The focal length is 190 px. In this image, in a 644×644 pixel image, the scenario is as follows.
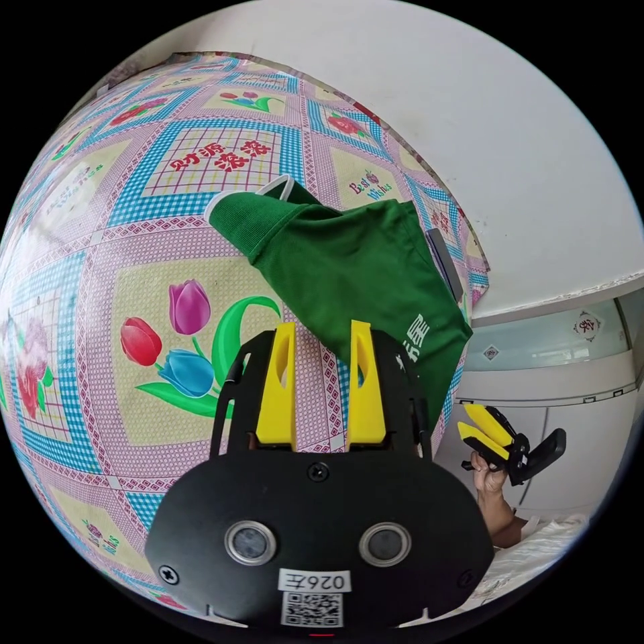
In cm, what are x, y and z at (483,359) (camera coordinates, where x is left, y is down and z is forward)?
(-173.2, 35.8, 159.9)

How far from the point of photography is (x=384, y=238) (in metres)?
0.244

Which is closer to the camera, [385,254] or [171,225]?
[171,225]

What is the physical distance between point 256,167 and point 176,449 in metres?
0.336

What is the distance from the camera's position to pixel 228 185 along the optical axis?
16.6cm

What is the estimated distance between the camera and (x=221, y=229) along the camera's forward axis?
139mm

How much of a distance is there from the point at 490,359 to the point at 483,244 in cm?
173.5

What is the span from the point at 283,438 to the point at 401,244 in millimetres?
292

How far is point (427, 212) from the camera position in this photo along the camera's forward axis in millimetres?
377

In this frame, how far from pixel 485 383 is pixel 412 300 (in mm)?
1876

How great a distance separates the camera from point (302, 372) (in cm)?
18.9

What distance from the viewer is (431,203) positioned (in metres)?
0.409

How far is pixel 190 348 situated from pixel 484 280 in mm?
849

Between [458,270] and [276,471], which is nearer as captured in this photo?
[276,471]

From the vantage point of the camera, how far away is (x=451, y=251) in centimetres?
41.1

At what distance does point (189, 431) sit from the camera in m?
0.130

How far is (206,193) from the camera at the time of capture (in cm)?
15.3

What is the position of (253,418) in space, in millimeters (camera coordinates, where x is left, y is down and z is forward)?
(28, 36, 67)

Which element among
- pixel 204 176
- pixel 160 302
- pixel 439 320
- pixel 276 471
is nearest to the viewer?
pixel 276 471

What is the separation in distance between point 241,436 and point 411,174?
62.6 cm

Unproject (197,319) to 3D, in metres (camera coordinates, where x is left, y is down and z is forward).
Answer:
(0.113, -0.007, 0.145)

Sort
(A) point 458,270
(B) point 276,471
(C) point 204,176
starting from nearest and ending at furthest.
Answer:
(B) point 276,471
(C) point 204,176
(A) point 458,270

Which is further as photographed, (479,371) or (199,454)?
(479,371)
